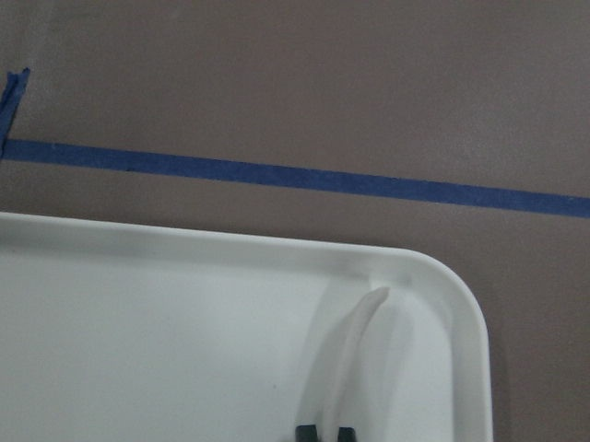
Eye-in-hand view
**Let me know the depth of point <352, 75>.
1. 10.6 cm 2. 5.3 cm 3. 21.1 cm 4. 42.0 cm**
3

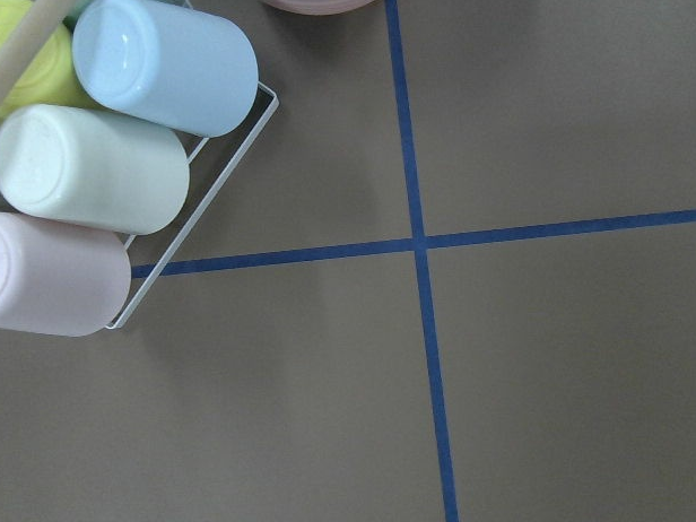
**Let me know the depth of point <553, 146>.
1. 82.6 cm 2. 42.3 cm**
2

